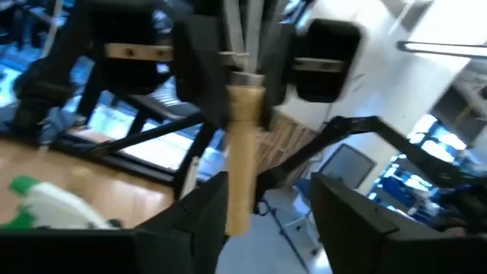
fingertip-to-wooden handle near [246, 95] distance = 1.7 inches.
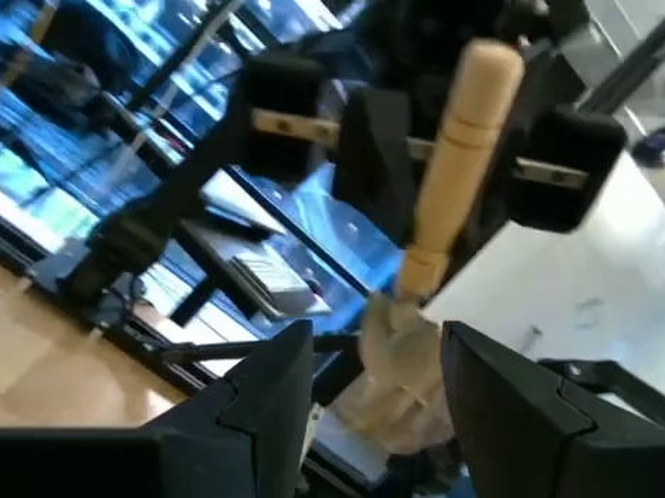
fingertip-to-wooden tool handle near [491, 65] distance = 3.4 inches.
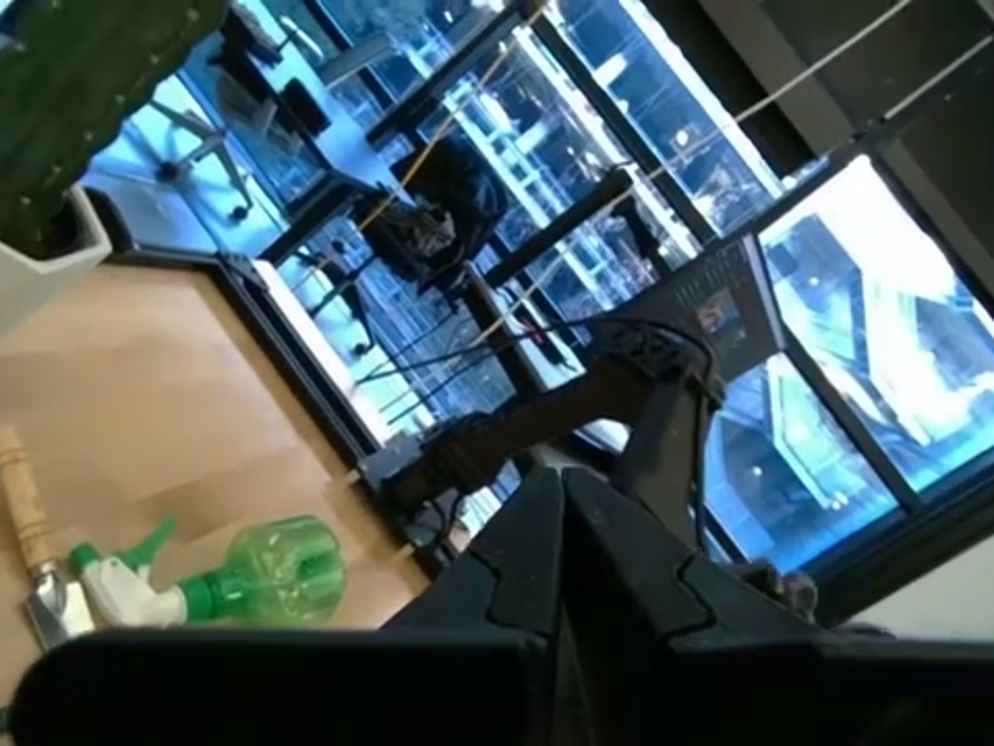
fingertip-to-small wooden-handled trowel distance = 16.3 inches.
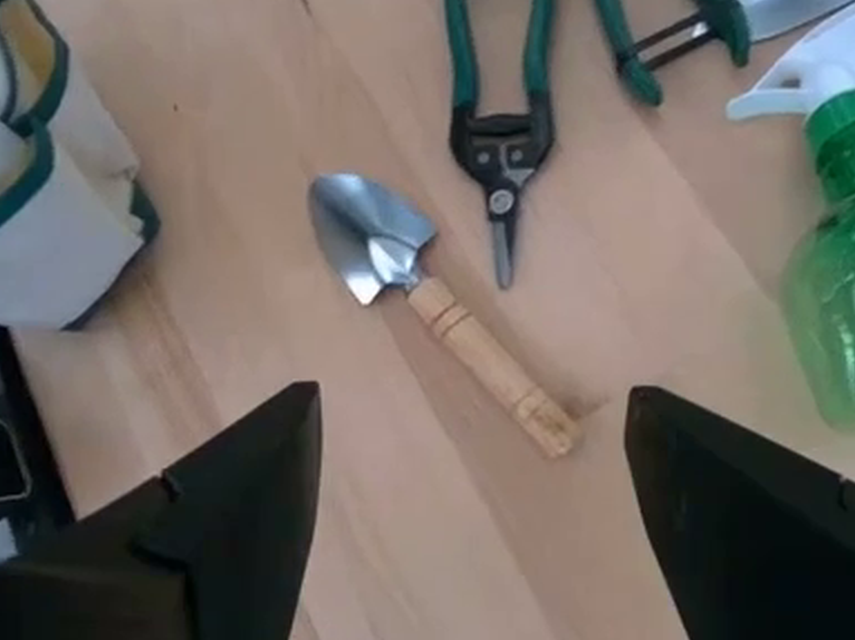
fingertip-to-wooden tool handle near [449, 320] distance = 7.9 inches.
